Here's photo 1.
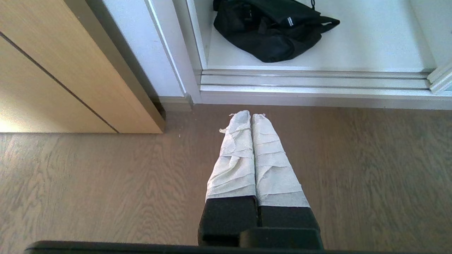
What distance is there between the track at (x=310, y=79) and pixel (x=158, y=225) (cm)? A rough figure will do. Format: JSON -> {"value_cm": 67}
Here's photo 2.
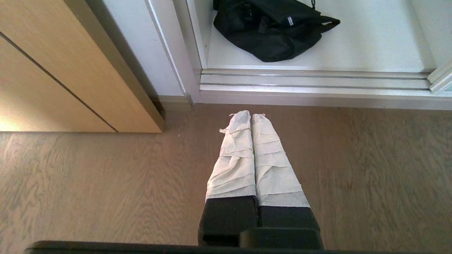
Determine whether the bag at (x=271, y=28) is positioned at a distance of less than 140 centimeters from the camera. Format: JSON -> {"value": true}
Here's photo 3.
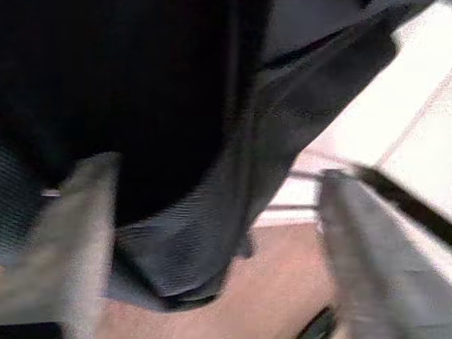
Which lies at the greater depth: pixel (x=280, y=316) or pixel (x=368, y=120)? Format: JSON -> {"value": "pixel (x=280, y=316)"}
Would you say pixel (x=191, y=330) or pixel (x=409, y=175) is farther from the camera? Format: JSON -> {"value": "pixel (x=191, y=330)"}
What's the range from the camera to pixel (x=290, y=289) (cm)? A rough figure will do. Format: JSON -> {"value_cm": 117}
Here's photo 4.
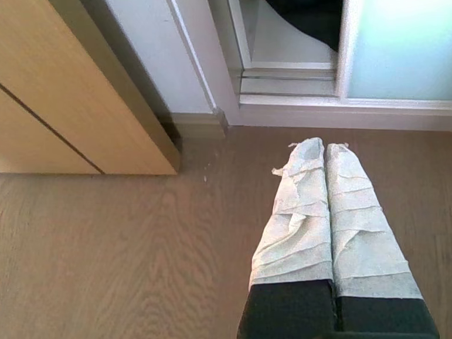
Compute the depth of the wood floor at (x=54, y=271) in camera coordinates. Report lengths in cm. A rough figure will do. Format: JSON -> {"value_cm": 79}
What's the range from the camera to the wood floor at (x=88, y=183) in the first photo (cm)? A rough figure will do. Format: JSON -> {"value_cm": 75}
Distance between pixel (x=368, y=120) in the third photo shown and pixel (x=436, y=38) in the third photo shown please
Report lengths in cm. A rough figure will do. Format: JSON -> {"value_cm": 11}
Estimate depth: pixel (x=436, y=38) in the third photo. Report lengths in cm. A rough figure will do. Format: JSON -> {"value_cm": 53}
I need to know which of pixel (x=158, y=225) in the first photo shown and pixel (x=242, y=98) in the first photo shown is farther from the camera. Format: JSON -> {"value": "pixel (x=242, y=98) in the first photo shown"}
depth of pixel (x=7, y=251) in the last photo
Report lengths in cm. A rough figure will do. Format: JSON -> {"value_cm": 83}
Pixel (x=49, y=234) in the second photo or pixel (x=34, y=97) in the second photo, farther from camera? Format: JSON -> {"value": "pixel (x=49, y=234) in the second photo"}
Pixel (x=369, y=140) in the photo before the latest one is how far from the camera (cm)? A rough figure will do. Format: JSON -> {"value_cm": 57}
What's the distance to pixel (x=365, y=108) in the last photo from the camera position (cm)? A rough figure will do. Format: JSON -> {"value_cm": 73}
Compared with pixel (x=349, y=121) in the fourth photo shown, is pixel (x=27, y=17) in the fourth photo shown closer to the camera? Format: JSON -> {"value": true}
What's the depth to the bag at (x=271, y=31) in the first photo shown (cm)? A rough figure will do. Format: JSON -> {"value_cm": 72}
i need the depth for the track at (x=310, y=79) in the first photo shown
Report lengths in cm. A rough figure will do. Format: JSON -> {"value_cm": 76}
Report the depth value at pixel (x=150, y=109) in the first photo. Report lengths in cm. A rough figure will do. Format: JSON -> {"value_cm": 66}
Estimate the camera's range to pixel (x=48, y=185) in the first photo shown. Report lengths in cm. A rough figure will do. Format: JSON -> {"value_cm": 76}
